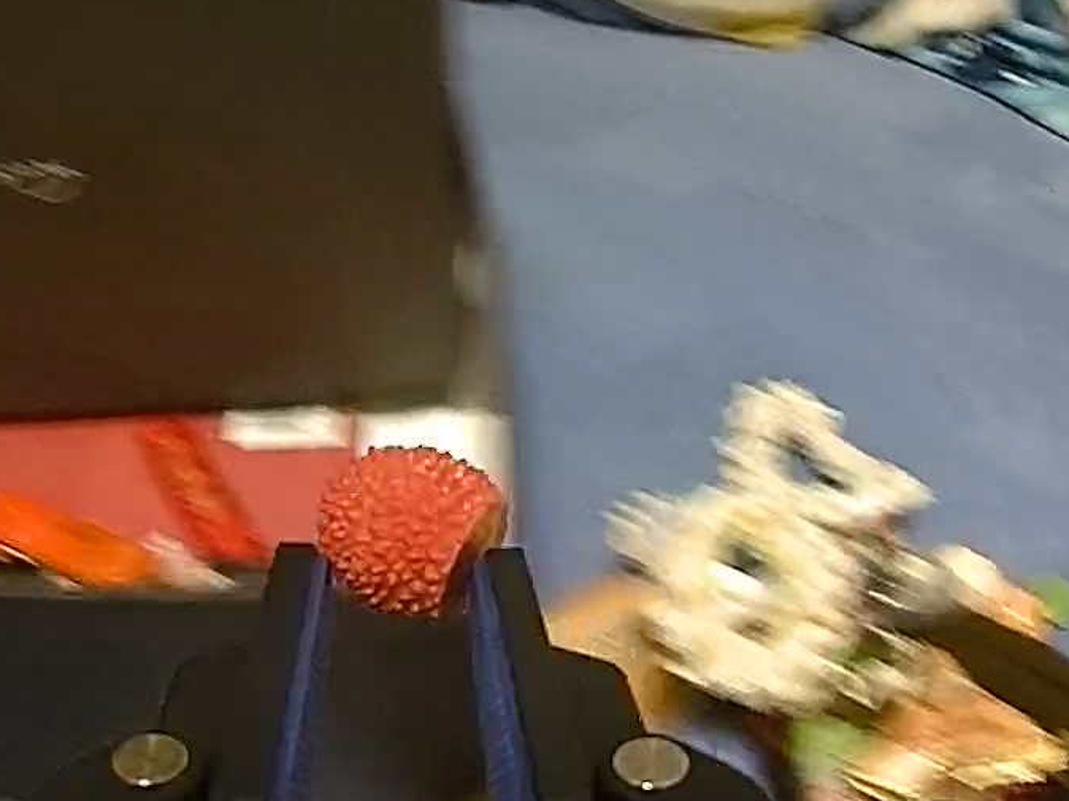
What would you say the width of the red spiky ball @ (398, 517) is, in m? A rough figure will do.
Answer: It measures about 0.02 meters.
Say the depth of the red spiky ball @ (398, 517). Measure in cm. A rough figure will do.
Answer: Around 12 centimeters.
